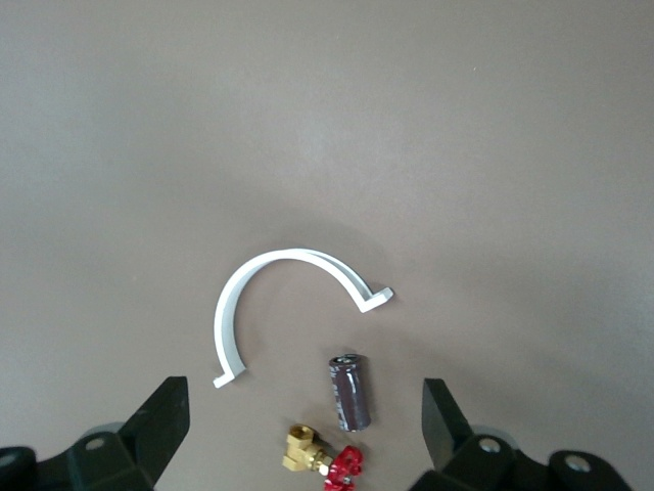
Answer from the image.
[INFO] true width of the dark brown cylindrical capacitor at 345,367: 2.6 centimetres
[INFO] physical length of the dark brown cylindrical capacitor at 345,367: 6.7 centimetres
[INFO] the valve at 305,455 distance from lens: 36.8 centimetres
